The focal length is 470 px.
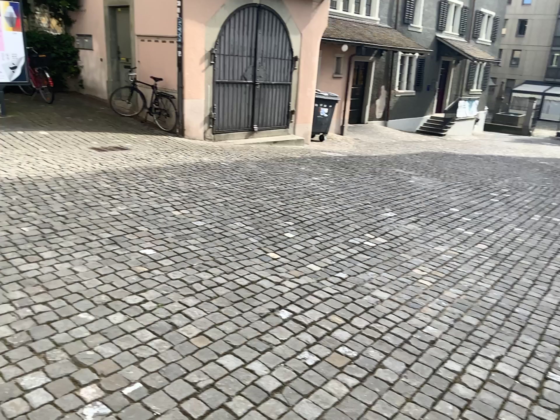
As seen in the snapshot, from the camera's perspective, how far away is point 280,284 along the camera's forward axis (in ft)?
10.4

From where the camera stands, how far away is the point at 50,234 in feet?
11.5

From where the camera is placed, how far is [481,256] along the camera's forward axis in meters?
4.31

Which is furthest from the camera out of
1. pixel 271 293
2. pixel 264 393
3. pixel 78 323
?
pixel 271 293

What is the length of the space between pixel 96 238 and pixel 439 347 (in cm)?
252

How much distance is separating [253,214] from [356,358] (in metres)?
2.50

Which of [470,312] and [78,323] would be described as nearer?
[78,323]

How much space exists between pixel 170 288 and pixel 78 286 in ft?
1.76

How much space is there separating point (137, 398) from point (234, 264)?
60.4 inches

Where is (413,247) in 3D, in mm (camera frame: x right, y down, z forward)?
(1282, 343, 4320)

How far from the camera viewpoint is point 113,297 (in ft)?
8.84

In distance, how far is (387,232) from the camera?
4.69 meters

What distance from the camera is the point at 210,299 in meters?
2.81

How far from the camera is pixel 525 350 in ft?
8.89

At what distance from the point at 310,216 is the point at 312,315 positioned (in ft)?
7.23

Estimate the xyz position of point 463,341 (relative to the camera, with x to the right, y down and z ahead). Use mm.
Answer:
(1097, 763, 2707)

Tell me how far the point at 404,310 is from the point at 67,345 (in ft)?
6.50

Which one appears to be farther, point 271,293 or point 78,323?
point 271,293

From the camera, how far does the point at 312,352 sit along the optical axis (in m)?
2.40

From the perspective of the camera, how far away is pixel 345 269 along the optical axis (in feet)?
11.8

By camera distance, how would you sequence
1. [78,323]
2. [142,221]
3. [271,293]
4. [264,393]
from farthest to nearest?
[142,221] → [271,293] → [78,323] → [264,393]

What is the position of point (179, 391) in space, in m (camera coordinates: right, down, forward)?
(-0.41, 0.78, 2.00)
